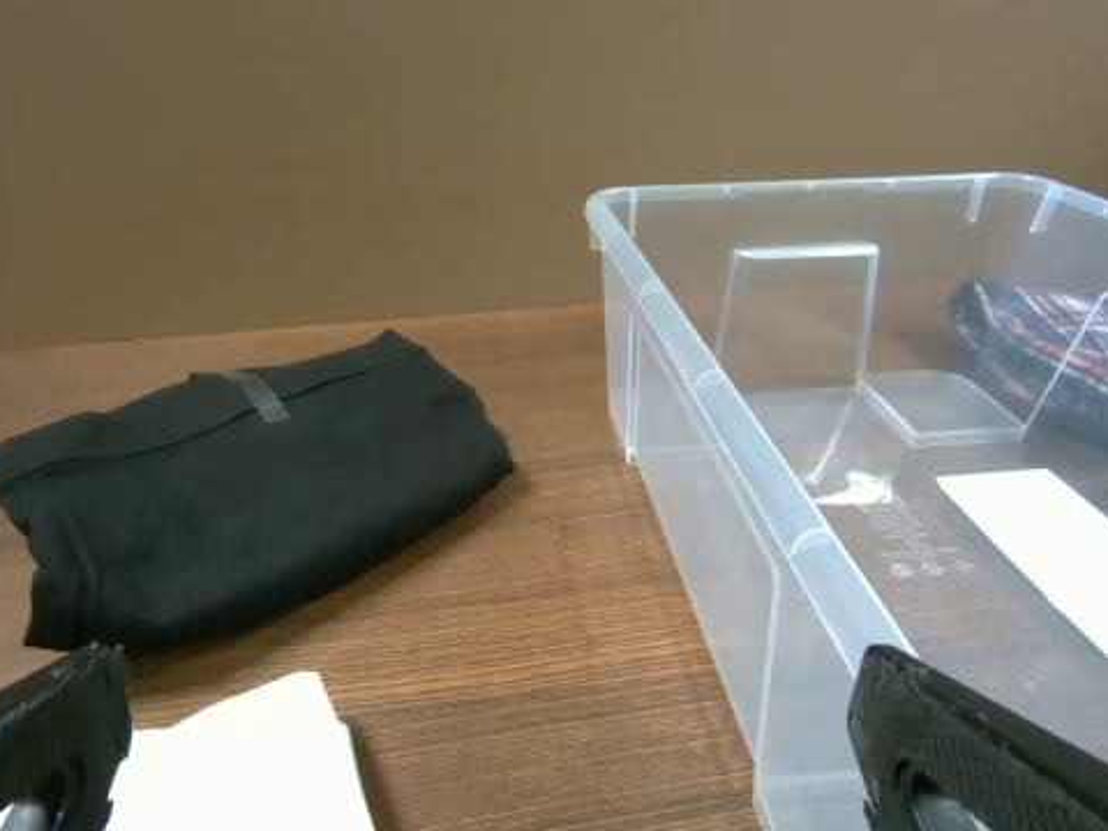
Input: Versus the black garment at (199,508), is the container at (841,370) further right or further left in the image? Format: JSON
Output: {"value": "right"}
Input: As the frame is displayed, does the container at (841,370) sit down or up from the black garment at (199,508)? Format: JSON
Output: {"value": "up"}
